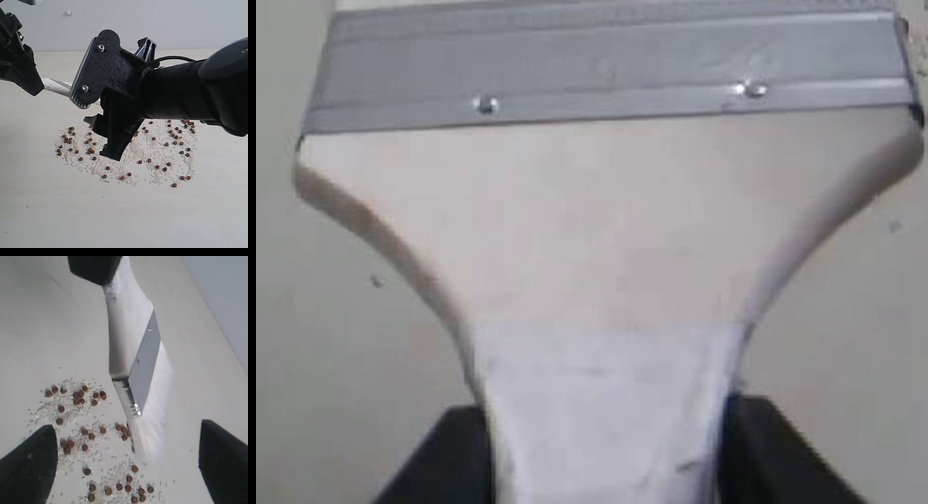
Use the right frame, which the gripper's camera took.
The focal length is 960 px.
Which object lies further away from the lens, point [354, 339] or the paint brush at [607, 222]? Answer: Point [354, 339].
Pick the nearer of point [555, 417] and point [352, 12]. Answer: Point [555, 417].
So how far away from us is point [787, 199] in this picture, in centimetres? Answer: About 11.2 centimetres.
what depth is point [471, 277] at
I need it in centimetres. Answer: About 11.1 centimetres.
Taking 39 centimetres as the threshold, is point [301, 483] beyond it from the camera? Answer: No.
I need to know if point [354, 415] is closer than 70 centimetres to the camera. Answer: Yes.
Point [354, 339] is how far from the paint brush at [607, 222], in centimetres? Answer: About 21.7 centimetres.
